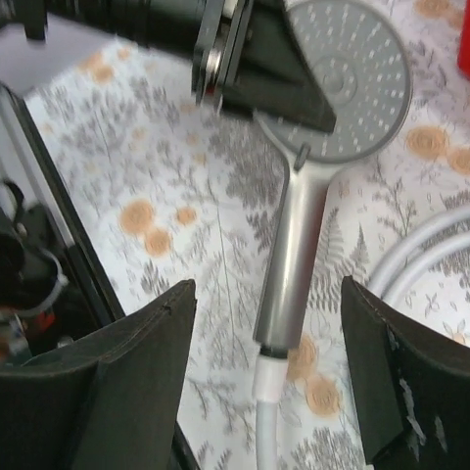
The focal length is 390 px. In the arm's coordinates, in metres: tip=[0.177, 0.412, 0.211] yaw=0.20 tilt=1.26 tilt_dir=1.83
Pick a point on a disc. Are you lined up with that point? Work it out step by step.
Disc: at (352, 48)
Where the gripper would land if it went straight down: (302, 332)
Offset right in the image ≈ 0.047 m
Offset up in the image ≈ 0.186 m
Image right, in the arm's axes = (cos(yaw), sin(yaw)) = (cos(0.20), sin(0.20)) = (0.980, 0.199)
Image up, in the arm's axes = (-sin(yaw), cos(yaw)) = (-0.199, 0.980)
Move = offset right · image right + offset up · image up = 0.047 · (0.980, 0.199) + 0.186 · (-0.199, 0.980) = (0.009, 0.192) m
Target = tip + move = (0.177, 0.412) + (0.009, 0.192) = (0.186, 0.604) m
Distance to move = √(0.009² + 0.192²) = 0.192 m
Lined up (within 0.02 m)? 0.192 ≥ 0.02, so no
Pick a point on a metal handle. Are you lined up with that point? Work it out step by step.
Metal handle: at (294, 250)
Where the gripper would land if it went straight down: (302, 332)
Offset right in the image ≈ -0.002 m
Offset up in the image ≈ 0.050 m
Image right, in the arm's axes = (cos(yaw), sin(yaw)) = (cos(0.20), sin(0.20)) = (0.980, 0.199)
Image up, in the arm's axes = (-sin(yaw), cos(yaw)) = (-0.199, 0.980)
Move = offset right · image right + offset up · image up = -0.002 · (0.980, 0.199) + 0.050 · (-0.199, 0.980) = (-0.012, 0.049) m
Target = tip + move = (0.177, 0.412) + (-0.012, 0.049) = (0.165, 0.461) m
Distance to move = √((-0.012)² + 0.049²) = 0.050 m
Lined up (within 0.02 m)? 0.050 ≥ 0.02, so no
